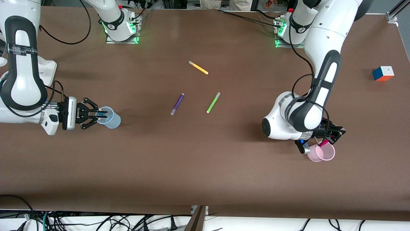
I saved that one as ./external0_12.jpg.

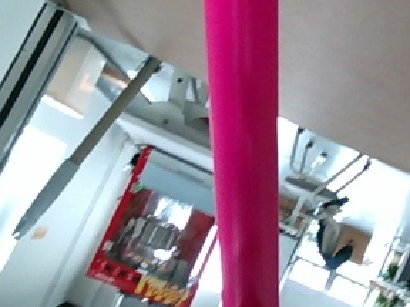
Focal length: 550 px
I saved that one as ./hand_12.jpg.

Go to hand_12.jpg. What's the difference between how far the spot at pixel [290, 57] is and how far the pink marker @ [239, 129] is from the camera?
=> ~455 millimetres.
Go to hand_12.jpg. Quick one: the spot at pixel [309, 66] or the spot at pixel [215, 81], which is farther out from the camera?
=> The spot at pixel [309, 66].
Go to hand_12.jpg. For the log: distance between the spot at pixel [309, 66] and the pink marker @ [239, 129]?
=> ~469 millimetres.
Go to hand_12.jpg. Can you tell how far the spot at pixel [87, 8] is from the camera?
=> ~754 millimetres.
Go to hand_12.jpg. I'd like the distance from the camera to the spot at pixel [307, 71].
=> ~578 millimetres.
